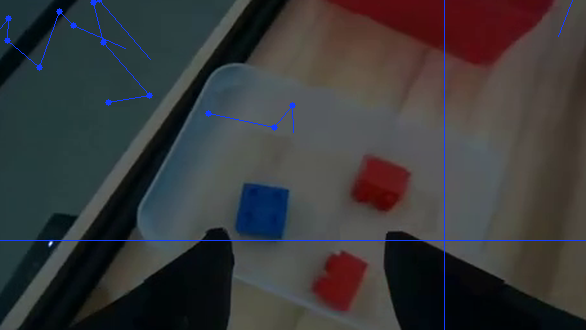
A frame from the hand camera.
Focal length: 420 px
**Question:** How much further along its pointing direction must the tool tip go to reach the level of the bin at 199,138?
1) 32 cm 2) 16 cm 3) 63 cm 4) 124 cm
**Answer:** 2) 16 cm

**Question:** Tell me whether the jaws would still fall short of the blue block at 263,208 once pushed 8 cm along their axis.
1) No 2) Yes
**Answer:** 2) Yes

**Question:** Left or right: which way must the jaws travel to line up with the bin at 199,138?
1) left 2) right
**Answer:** 1) left

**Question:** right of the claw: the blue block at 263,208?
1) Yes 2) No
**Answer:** 2) No

